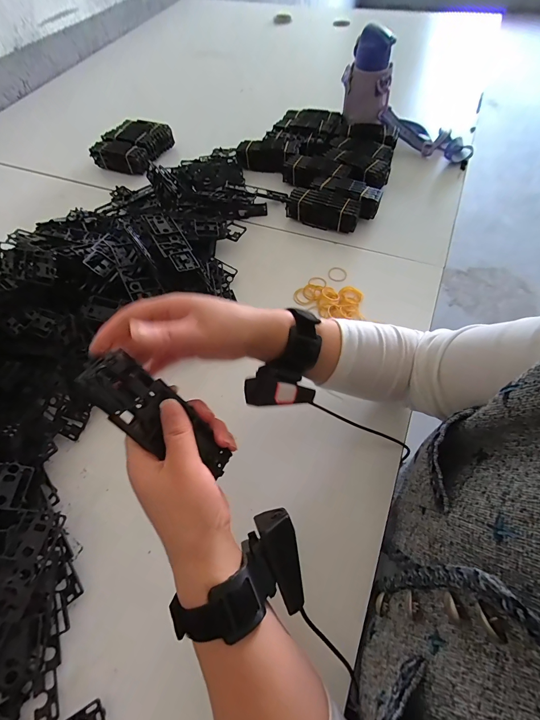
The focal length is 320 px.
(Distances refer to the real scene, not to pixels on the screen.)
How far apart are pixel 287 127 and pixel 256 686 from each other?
87.2 centimetres

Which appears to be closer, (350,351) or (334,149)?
(350,351)

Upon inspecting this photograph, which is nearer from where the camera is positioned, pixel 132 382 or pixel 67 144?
pixel 132 382

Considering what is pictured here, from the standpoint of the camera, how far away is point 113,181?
707mm

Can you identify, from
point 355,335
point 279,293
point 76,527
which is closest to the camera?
point 355,335

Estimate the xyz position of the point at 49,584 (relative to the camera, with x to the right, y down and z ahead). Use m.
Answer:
(-0.214, 0.218, 0.312)

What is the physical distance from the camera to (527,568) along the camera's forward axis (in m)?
0.184

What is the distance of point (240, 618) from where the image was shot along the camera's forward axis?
0.210 m

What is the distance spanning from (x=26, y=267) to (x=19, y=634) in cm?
43.8

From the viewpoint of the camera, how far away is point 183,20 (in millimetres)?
1178

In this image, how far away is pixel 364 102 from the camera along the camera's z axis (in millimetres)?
689

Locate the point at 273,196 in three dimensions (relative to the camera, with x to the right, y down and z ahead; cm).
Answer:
(0.7, -31.9, 62.8)

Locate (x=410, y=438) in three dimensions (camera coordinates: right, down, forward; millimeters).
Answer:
(243, 136, 556)

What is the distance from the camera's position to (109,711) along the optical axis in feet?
0.921

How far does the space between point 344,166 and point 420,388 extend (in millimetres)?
488

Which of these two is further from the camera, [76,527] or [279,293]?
[279,293]

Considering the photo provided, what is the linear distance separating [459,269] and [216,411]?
5.155 ft

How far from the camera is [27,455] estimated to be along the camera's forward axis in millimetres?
358

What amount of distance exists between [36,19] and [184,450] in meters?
1.415

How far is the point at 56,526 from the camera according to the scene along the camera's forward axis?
33.2 centimetres

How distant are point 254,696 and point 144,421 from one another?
0.190m

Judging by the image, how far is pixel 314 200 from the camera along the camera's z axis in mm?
568

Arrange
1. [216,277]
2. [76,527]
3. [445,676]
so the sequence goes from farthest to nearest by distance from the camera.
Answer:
1. [216,277]
2. [76,527]
3. [445,676]
